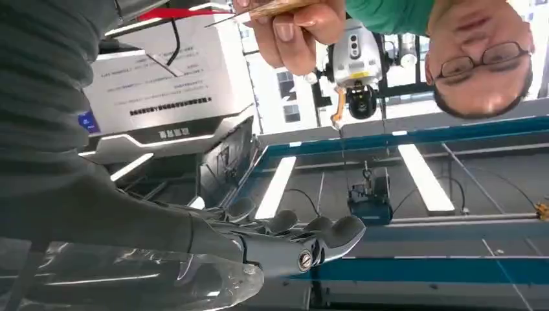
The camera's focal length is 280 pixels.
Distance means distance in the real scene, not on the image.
How far does the point at (359, 32) sit from the point at (347, 40)? 0.07m
How far does the point at (364, 36) sit from the point at (364, 112)? 0.43m
How far does the point at (377, 45) sit from the point at (350, 46)? 0.14m
How far does the camera sit from the point at (364, 112)? 1.66m
Tell me the distance from the camera to the point at (377, 45). 1.45m
Estimate how far from the lens the point at (364, 36) is. 1.44m
Say the depth of the point at (359, 32). 1.44m
How far is the point at (350, 46) from where the picture was taken? 1.47m
